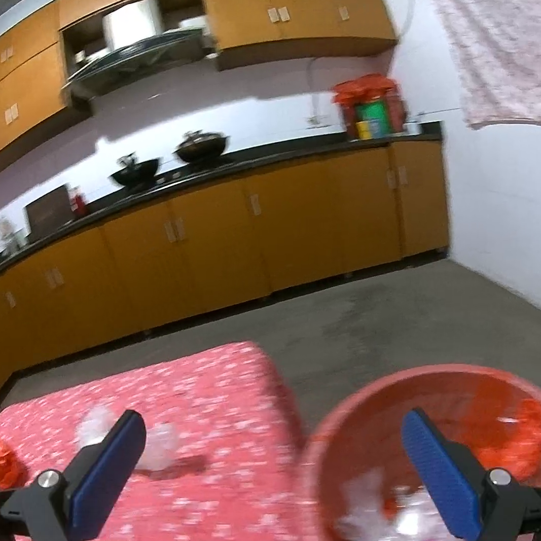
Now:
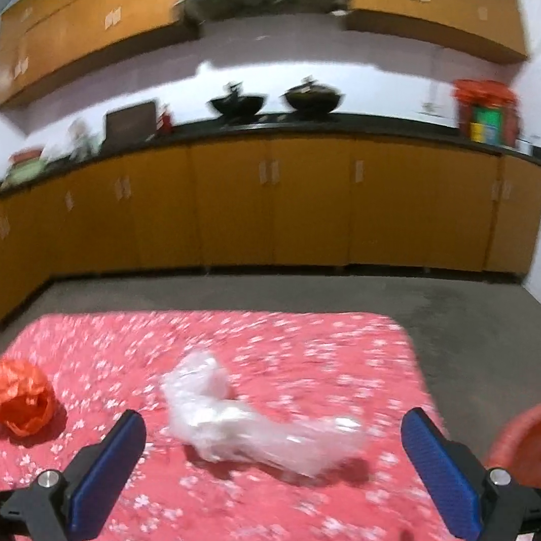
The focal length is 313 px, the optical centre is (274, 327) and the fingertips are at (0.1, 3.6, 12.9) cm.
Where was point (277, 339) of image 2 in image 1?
[157, 383]
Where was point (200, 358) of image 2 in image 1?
[99, 410]
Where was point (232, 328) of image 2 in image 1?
[129, 383]
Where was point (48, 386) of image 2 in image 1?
[12, 450]
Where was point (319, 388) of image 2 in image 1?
[180, 412]
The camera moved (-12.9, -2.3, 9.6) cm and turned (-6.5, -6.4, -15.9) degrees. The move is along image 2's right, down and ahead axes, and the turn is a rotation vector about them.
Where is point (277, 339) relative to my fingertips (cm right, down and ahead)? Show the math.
Same point in image 1: (157, 383)
Lens distortion: too large to triangulate
Depth by eye ~ 33.3 cm
Right of the camera = (x - centre x) * depth / focal length = (277 - 274) * 33.3 / 313 = 0.3 cm
Down from the camera = (y - centre y) * depth / focal length = (339 - 327) * 33.3 / 313 = 1.3 cm
From the fingertips = (right, down, depth) - fingertips = (0.3, 1.3, 33.3) - (0.1, 3.6, 12.9) = (0.2, -2.3, 20.4) cm
If I closed now, would that point be between the fingertips? no
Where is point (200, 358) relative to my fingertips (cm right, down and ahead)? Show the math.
Same point in image 1: (99, 410)
Lens distortion: too large to triangulate
Depth by eye ~ 26.0 cm
Right of the camera ~ -6.3 cm
Down from the camera ~ 2.7 cm
From the fingertips = (right, down, depth) - fingertips = (-6.3, 2.7, 26.0) - (0.1, 3.6, 12.9) = (-6.4, -0.9, 13.1) cm
If I closed now, would that point be between the fingertips? no
